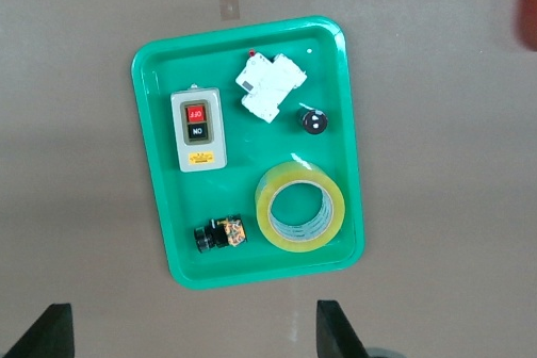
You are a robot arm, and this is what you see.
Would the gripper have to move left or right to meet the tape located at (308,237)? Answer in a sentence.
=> For alignment with the tape located at (308,237), the direction of travel is right.
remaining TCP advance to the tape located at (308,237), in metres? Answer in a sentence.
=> Along the gripper's pointing direction, the tape located at (308,237) lies ahead of the fingertips by 0.359 m.
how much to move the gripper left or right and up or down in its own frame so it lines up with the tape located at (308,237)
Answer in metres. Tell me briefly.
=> You'd move 0.119 m right and 0.076 m down.
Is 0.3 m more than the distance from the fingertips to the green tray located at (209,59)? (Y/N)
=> N
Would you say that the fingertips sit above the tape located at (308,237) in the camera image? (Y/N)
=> N.
